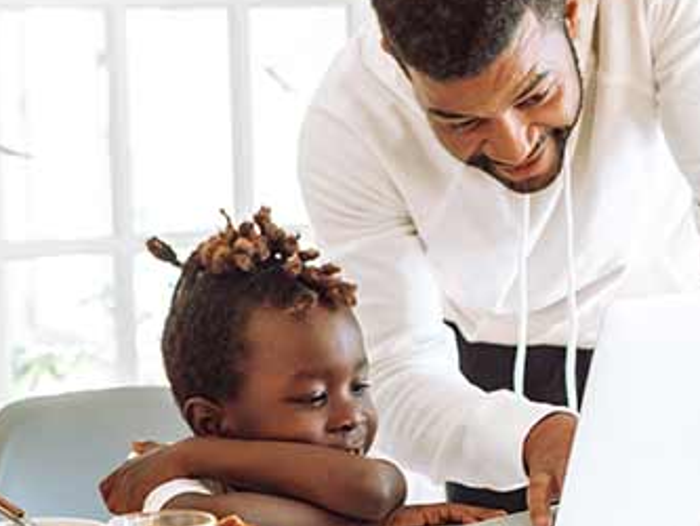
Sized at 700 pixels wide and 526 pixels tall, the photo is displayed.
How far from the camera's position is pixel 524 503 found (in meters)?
2.24

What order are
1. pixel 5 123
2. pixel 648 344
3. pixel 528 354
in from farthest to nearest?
pixel 5 123 > pixel 528 354 > pixel 648 344

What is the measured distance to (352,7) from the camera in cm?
350

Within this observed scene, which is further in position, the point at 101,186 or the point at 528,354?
the point at 101,186

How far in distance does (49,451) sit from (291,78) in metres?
1.46

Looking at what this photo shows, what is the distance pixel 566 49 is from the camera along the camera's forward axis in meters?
1.87

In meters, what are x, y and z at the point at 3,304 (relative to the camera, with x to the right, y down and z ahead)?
(-0.56, 0.07, 3.28)

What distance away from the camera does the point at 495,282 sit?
225 cm

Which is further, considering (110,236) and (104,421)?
(110,236)

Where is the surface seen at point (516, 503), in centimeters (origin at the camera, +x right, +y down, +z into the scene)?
(19, 27, 226)

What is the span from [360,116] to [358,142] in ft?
0.09

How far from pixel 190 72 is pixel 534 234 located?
4.52 ft

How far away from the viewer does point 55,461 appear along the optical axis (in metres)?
2.13

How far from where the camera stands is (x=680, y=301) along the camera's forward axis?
4.45 ft

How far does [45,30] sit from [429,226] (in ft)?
4.36

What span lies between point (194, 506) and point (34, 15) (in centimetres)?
171

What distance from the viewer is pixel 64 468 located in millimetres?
2129

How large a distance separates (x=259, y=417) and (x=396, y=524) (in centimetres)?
16

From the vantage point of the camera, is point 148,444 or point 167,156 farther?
point 167,156

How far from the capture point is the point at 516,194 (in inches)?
82.8

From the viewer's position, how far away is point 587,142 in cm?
209

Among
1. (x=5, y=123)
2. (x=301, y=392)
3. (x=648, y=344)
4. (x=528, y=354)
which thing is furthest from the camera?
(x=5, y=123)

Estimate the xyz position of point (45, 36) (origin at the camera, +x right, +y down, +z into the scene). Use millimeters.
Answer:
(-493, -367, 3302)
